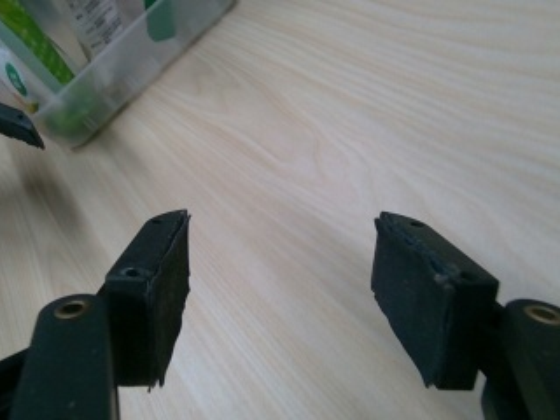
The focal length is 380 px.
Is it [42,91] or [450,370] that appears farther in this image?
[42,91]

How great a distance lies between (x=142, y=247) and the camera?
8.0 centimetres

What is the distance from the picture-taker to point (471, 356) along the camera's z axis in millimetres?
76

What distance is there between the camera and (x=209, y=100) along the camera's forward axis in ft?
0.95

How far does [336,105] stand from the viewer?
242 millimetres

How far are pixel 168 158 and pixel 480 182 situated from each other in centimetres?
19.8

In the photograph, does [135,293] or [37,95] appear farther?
[37,95]

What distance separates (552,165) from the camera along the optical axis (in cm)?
17.9

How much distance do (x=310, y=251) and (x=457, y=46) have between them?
0.489 ft

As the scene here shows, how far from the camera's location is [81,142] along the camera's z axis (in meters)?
0.32

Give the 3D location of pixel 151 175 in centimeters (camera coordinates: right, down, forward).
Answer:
(-9.5, -2.5, 27.3)

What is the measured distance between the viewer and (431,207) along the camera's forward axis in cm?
18.9

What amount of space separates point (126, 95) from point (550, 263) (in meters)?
0.31

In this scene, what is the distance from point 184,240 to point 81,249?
0.674 ft

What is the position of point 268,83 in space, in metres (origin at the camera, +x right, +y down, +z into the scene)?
(-0.009, -0.092, 0.276)

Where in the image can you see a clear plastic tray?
(126, 74)

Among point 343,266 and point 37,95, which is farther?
point 37,95

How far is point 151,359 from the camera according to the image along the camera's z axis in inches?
2.74
